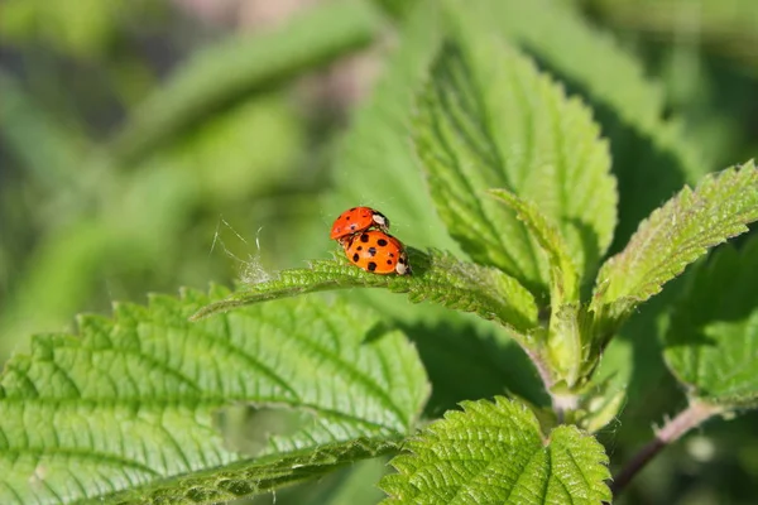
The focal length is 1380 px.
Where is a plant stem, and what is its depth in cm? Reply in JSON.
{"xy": [665, 439], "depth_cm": 15.3}
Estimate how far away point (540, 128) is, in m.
0.181
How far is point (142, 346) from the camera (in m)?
0.157
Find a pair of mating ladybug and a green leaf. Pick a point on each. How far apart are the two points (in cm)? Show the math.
Pair of mating ladybug: pixel (370, 241), depth ≈ 14.9 cm
Green leaf: pixel (418, 287), depth ≈ 13.9 cm
Difference in the image plane ≈ 0.7 cm
Depth difference = 14.9 − 13.9 = 1.0 cm
Distance = √(difference in the image plane² + depth difference²) = √(0.7² + 1.0²) = 1.2 cm
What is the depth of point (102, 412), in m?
0.154
